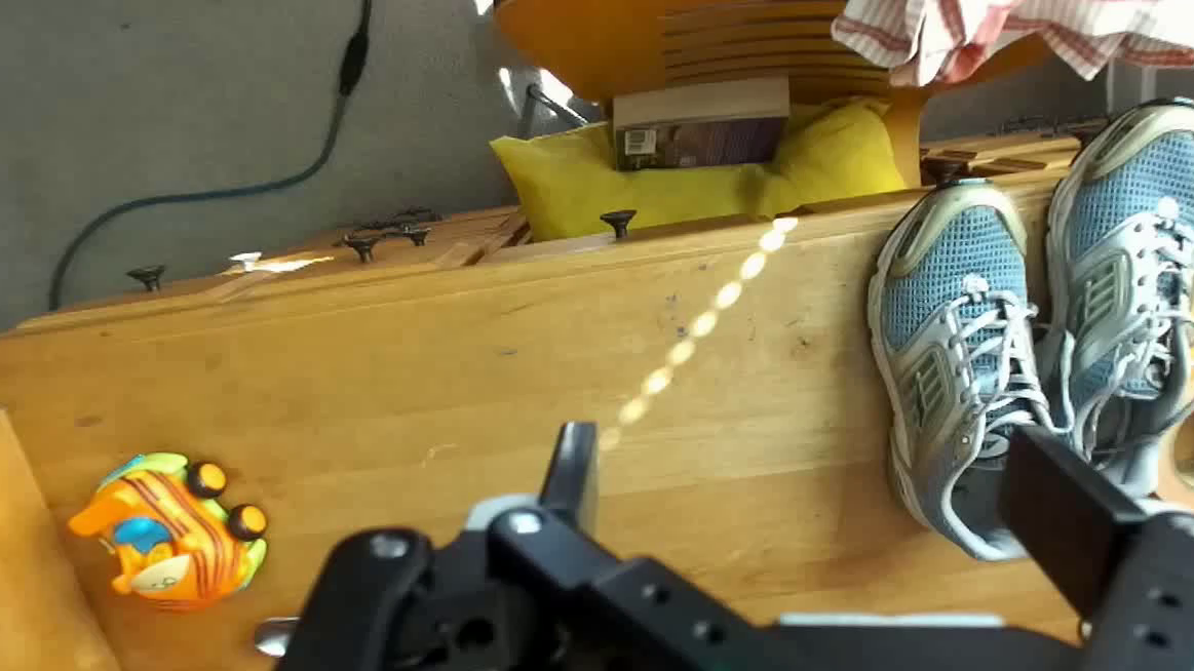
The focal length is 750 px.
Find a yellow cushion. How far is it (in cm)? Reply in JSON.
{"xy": [834, 162], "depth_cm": 78.5}
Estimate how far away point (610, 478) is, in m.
0.59
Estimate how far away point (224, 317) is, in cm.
54.9
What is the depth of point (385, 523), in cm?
59.9
